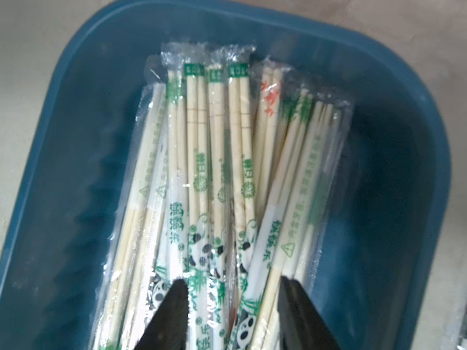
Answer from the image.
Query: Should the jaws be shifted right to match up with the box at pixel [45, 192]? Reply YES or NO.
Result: NO
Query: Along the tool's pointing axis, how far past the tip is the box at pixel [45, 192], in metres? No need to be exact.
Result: ~0.06 m
